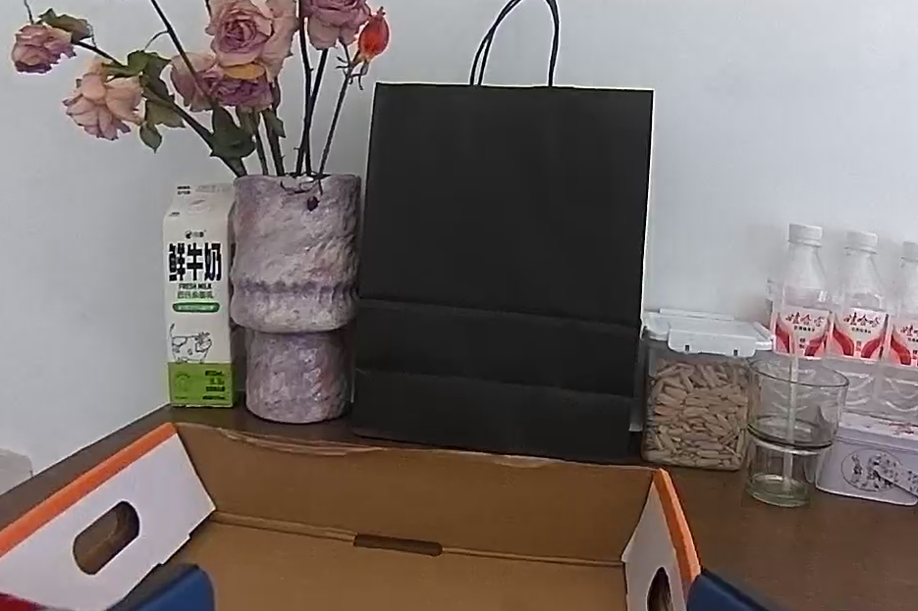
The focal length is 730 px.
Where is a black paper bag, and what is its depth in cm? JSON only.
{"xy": [498, 326], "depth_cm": 62.9}
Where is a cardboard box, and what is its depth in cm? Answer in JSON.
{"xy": [197, 232], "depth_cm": 69.0}
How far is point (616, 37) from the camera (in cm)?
63.6
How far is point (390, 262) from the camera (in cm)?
63.8
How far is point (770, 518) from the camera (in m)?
0.529
